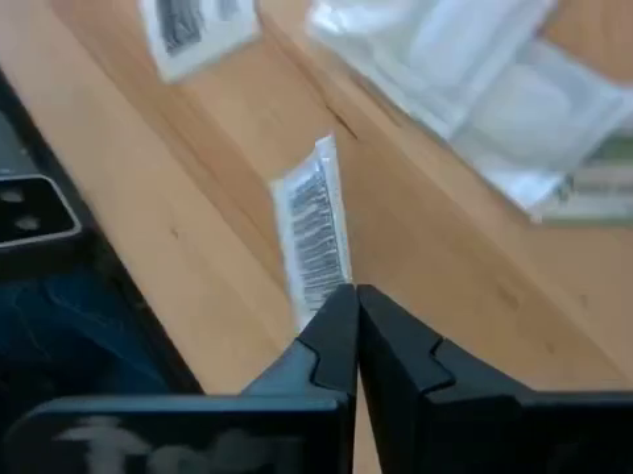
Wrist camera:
Operator: I'd like the distance from the camera to the square packet located at (315, 237). Measure in cm.
Robot: roughly 14.5 cm
Operator: Quick one: depth of point (408, 414) in cm?
Robot: roughly 6.7 cm
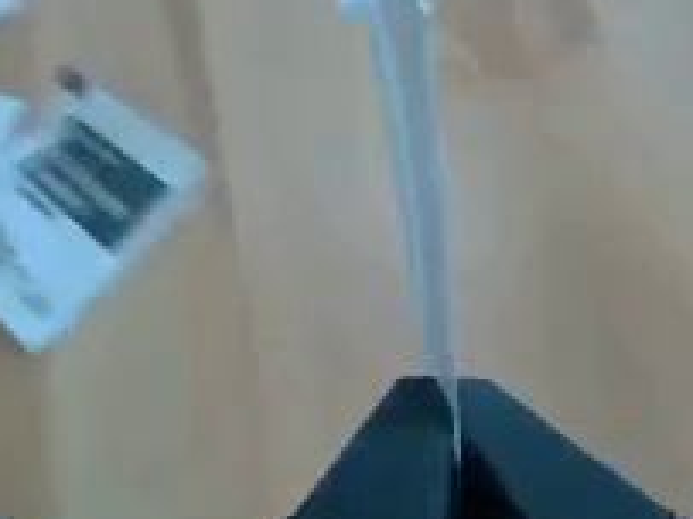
Operator: I'd like the distance from the camera to point (684, 401). Measure in cm.
Robot: roughly 18.7 cm
Operator: Quick one: depth of point (199, 186) in cm?
Robot: roughly 24.8 cm
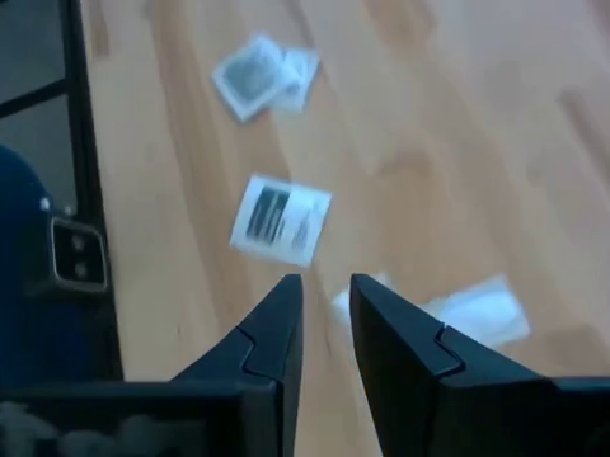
Operator: I'd like the distance from the camera to the pale packet located at (469, 311). Measure in cm.
Robot: roughly 23.6 cm
Operator: Quick one: depth of point (170, 326) in cm?
Robot: roughly 26.7 cm
